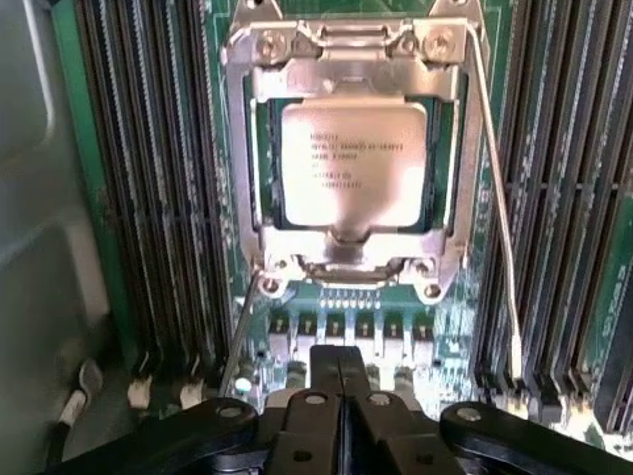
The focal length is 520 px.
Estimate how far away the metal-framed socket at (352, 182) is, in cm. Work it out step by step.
True span ≈ 8.4 cm
Opposite edges: (233, 194), (500, 169)
Span in pixels = √((500 - 233)² + (194 - 169)²) = 268 px
Distance = focal length · true span / span in pixels = 520 · 8.4 / 268 = 16.3 cm
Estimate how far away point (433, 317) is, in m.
0.18
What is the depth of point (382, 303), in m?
0.18
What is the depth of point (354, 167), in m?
0.16
